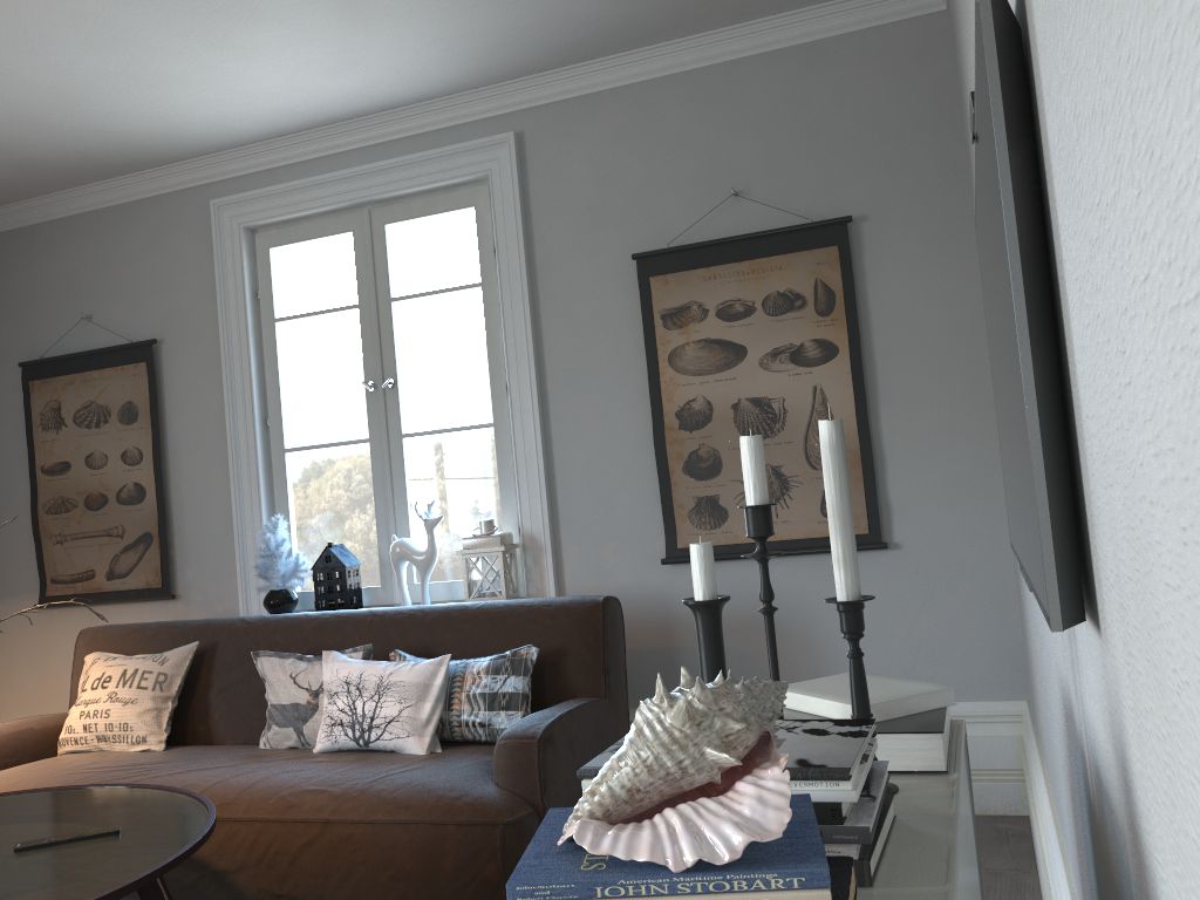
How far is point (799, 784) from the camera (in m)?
1.057
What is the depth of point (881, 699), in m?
1.417
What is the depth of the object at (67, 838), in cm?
227.5
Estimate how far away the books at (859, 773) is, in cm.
105.9
